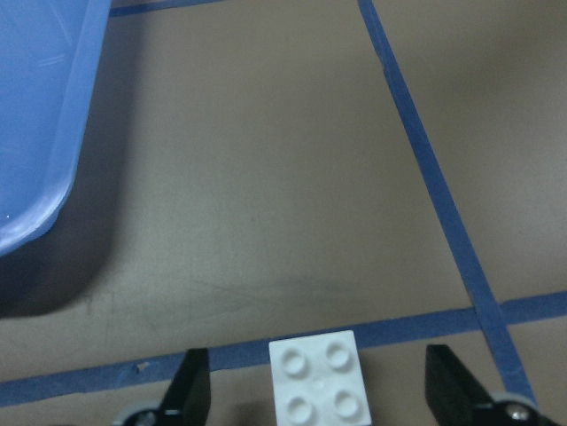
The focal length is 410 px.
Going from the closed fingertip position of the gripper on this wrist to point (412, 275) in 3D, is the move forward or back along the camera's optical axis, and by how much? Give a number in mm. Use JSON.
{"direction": "forward", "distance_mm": 22}

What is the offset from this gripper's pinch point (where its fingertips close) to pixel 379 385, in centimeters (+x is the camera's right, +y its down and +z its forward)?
(2.5, 1.0, 0.1)

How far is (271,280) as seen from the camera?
185 mm

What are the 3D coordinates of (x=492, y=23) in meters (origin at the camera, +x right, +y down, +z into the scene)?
(0.131, -0.120, 0.260)

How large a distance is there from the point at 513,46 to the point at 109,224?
25.3 centimetres

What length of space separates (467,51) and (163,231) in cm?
20.6

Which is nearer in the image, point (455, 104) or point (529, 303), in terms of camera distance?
point (529, 303)

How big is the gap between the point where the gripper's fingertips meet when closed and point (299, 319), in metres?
0.021

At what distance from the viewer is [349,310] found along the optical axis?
176 mm

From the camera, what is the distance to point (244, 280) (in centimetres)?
18.6

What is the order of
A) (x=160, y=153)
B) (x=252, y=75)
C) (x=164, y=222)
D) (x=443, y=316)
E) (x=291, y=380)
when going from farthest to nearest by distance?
(x=252, y=75) > (x=160, y=153) > (x=164, y=222) > (x=443, y=316) > (x=291, y=380)

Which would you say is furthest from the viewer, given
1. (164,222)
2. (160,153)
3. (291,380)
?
(160,153)

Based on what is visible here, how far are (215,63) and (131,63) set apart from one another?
0.054 metres

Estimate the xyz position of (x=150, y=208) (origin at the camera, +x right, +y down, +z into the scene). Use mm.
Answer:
(-68, -2, 207)

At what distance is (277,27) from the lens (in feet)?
0.890

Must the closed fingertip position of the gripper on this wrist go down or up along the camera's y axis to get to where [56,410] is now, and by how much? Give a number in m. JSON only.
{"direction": "down", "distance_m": 0.021}

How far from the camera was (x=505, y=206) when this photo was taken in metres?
0.196

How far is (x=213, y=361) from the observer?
169mm

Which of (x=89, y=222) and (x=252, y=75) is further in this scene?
(x=252, y=75)

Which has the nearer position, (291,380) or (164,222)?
(291,380)

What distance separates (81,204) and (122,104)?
6.9 centimetres

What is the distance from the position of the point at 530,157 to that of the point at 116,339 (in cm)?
21.5

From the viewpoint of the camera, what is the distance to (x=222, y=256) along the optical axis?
19.3 cm

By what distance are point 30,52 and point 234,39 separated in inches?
5.39

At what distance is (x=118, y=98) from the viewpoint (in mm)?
247

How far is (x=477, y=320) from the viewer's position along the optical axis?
0.559 ft

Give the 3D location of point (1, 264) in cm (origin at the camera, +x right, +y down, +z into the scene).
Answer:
(-13.6, 2.4, 19.6)
